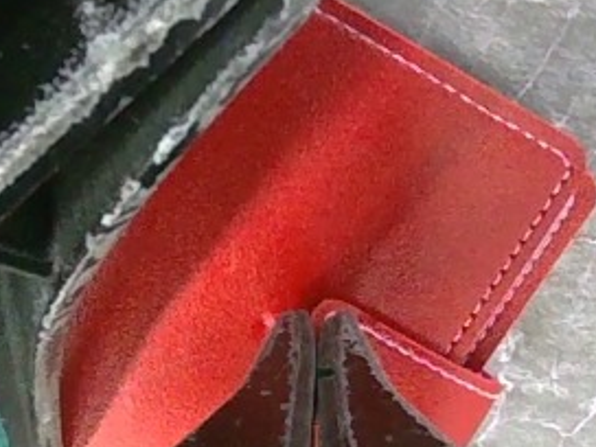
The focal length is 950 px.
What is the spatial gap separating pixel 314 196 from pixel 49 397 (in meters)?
0.054

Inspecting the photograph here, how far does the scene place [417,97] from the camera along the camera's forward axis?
0.149 meters

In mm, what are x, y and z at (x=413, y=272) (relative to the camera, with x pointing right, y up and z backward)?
(19, -8, -156)

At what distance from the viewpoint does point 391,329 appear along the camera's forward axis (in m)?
0.156

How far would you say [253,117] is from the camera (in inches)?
5.85

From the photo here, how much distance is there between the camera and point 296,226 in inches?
6.04

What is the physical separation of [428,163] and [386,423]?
6.3 centimetres

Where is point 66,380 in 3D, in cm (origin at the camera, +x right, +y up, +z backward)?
(-3.7, -2.5, -15.5)

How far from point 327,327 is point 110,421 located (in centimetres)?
4.7

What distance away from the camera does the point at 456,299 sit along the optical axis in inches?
6.22

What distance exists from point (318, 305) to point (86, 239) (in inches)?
3.05

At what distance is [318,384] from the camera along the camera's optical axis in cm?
11.3

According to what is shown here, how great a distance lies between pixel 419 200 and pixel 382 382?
4.7 cm

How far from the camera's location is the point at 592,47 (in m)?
0.164

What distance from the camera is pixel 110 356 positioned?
0.159 metres

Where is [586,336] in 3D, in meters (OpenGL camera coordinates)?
(0.055, -0.022, -0.179)

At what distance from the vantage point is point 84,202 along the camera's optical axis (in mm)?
80

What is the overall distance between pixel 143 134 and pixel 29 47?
12 mm
